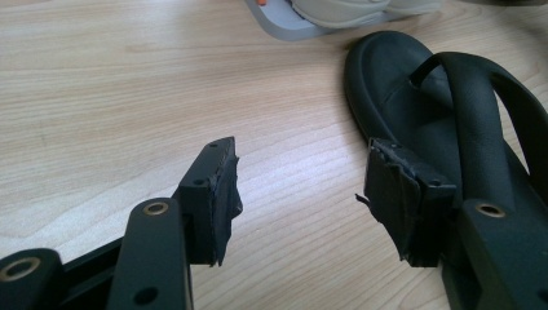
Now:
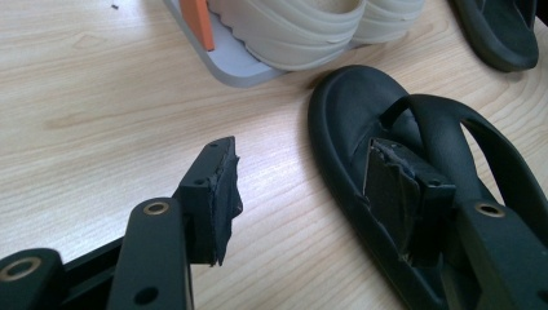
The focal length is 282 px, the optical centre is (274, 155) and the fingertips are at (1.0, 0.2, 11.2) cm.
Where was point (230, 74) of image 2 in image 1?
[278, 25]
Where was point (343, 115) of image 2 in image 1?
[376, 69]
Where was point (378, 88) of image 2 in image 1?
[408, 51]
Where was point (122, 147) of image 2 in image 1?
[185, 73]
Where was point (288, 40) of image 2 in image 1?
out of view
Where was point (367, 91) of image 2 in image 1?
[399, 53]
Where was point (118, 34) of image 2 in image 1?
out of view
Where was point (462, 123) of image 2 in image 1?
[488, 78]
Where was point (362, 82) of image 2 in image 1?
[394, 44]
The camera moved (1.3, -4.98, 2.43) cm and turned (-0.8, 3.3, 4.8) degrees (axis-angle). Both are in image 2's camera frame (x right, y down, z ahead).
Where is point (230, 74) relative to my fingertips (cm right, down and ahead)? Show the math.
Match in image 1: (278, 25)
Lens distortion: small
Without the rotation = (278, 25) rotated by (0.8, -3.3, -4.8) degrees = (251, 21)
Shift in y = 21 − 74 = -53 px
Pixels from centre = 21 − 155 = -134 px
Depth = (focal length × move down − pixels from centre × move ahead) ÷ shift = (282 × (-4.98) − (-134) × 2.43) ÷ (-53) = (-1404.36 − (-325.62)) ÷ (-53) = -1078.74 ÷ (-53) = 20.4 cm
Right of the camera = (x − centre x) × depth ÷ focal length = (230 − 274) × 20.4 ÷ 282 = -3.2 cm
Down from the camera = (y − centre y) × depth ÷ focal length = (74 − 155) × 20.4 ÷ 282 = -5.9 cm
From the fingertips = (right, down, depth) − fingertips = (-3.2, -5.9, 20.4) − (1.0, 0.2, 11.2) = (-4.2, -6.1, 9.2) cm
Between the fingers? no
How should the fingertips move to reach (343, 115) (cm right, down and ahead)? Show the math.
Match in image 1: (376, 69)
Lens distortion: small
Without the rotation = (376, 69) rotated by (0.8, -3.3, -4.8) degrees = (351, 59)
Shift in y = 59 − 115 = -56 px
Pixels from centre = 59 − 155 = -96 px
Depth = (focal length × move down − pixels from centre × move ahead) ÷ shift = (282 × (-4.98) − (-96) × 2.43) ÷ (-56) = (-1404.36 − (-233.28)) ÷ (-56) = -1171.08 ÷ (-56) = 20.9 cm
Right of the camera = (x − centre x) × depth ÷ focal length = (343 − 274) × 20.9 ÷ 282 = 5.1 cm
Down from the camera = (y − centre y) × depth ÷ focal length = (115 − 155) × 20.9 ÷ 282 = -3.0 cm
From the fingertips = (right, down, depth) − fingertips = (5.1, -3.0, 20.9) − (1.0, 0.2, 11.2) = (4.1, -3.2, 9.7) cm
Between the fingers? no
